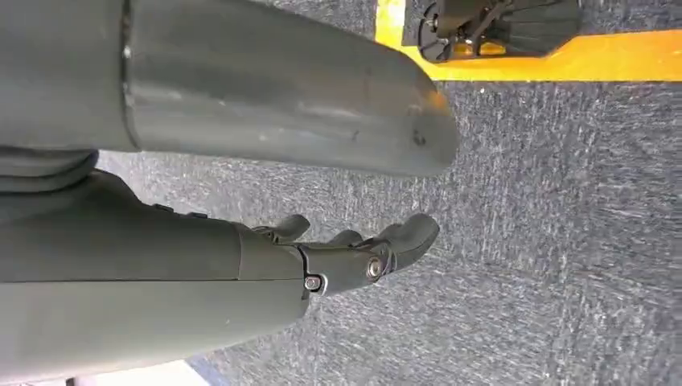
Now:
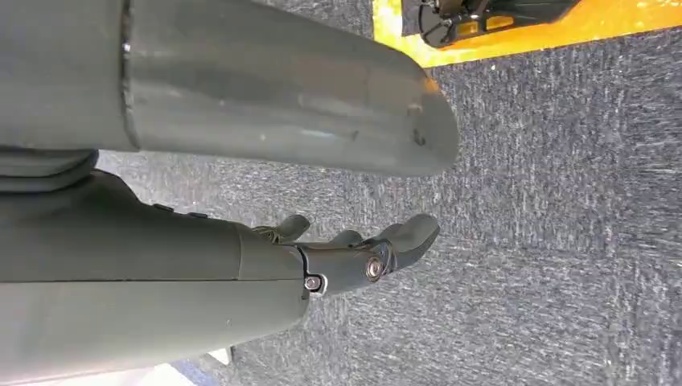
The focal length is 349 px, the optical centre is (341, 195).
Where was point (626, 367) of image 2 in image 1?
[561, 380]
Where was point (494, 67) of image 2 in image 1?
[483, 91]
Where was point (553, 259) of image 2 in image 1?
[512, 277]
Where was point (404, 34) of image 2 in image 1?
[403, 44]
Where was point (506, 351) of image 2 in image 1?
[459, 353]
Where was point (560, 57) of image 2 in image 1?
[544, 92]
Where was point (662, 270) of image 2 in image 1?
[604, 300]
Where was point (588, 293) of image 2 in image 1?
[538, 312]
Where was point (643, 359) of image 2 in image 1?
[576, 375]
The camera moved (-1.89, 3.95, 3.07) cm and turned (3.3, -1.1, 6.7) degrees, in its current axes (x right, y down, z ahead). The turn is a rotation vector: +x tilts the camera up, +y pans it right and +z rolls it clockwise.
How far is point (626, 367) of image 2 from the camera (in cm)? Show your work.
Same point in image 1: (561, 380)
Lens distortion: small
Without the rotation = (561, 380) rotated by (-3.3, 1.1, -6.7) degrees = (600, 380)
Disparity in x = 600 - 626 = -26 px
Pixels from centre = 600 - 341 = 259 px
Depth = (focal length * move right - pixels from centre * move ahead) / disparity = (349 * (-1.89) - 259 * 3.07) / (-26) = (-659.61 - 795.13) / (-26) = -1454.74 / (-26) = 56.0 cm
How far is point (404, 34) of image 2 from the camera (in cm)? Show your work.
Same point in image 1: (403, 44)
Lens distortion: small
Without the rotation = (403, 44) rotated by (-3.3, 1.1, -6.7) degrees = (392, 60)
Disparity in y = 60 - 34 = 26 px
Pixels from centre = 60 - 195 = -135 px
Depth = (focal length * move down - pixels from centre * move ahead) / disparity = (349 * 3.95 - (-135) * 3.07) / 26 = (1378.55 - (-414.45)) / 26 = 1793 / 26 = 69.0 cm
